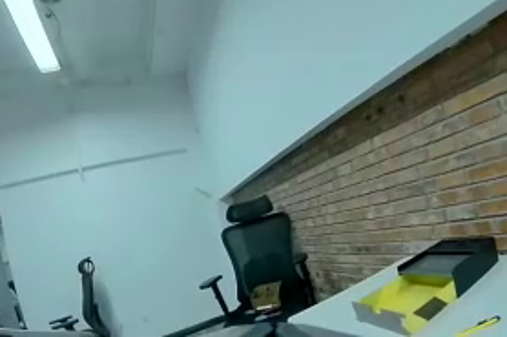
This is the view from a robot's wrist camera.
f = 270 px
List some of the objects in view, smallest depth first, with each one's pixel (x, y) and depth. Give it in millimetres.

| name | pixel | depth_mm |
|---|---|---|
| black and yellow box | [431, 281] | 694 |
| black office chair | [258, 241] | 1920 |

